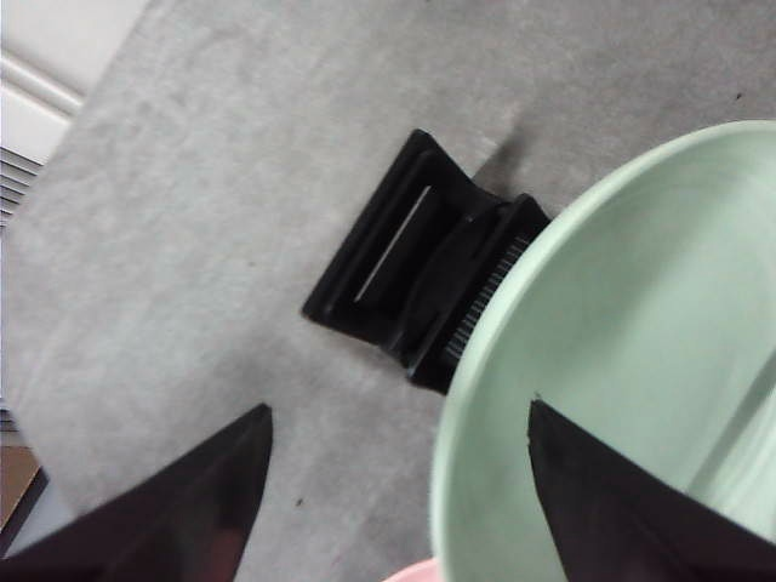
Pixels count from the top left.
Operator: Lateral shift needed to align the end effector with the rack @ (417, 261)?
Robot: right by 11 mm
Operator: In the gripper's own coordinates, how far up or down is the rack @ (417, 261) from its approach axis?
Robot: down by 29 mm
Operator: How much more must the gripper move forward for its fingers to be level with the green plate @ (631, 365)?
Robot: approximately 70 mm
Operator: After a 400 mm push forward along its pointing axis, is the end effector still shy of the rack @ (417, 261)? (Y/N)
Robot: N
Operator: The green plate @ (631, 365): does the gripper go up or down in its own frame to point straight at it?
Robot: down
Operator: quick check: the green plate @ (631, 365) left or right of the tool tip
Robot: right
